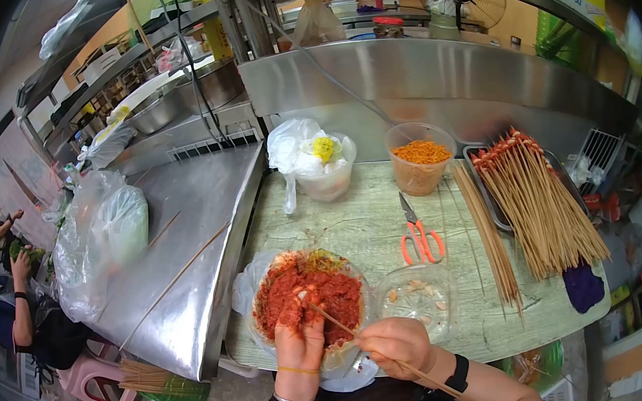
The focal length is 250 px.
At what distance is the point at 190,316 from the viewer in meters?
0.352

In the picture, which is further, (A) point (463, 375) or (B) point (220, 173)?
(B) point (220, 173)

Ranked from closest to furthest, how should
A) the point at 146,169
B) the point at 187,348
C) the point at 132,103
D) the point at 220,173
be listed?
the point at 187,348
the point at 220,173
the point at 146,169
the point at 132,103

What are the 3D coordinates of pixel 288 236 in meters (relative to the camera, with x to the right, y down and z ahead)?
(-0.078, 0.085, 0.571)

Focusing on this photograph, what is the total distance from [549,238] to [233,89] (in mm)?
863

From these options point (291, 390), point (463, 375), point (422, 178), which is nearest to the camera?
point (463, 375)

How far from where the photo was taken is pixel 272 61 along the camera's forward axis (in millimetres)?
471

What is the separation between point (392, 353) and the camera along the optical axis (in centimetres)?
20.1

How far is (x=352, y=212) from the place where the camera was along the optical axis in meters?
0.582

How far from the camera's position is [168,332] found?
33.1 centimetres

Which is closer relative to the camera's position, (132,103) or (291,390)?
(291,390)

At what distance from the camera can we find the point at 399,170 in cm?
54.8

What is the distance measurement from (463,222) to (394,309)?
266mm

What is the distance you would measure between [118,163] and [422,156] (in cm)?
113.8

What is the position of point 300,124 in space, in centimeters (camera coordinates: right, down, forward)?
(-5.0, -18.3, 56.6)

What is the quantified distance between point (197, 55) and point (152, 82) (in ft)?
3.954

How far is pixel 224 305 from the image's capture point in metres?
0.422

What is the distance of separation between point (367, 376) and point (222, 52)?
105.8cm

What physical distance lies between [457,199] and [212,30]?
0.980 meters

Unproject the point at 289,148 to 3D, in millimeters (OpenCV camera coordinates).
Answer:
(-68, -112, 517)

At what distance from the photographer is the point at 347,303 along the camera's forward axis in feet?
1.318

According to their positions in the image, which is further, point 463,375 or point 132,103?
point 132,103

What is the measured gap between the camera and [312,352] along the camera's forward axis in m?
0.306
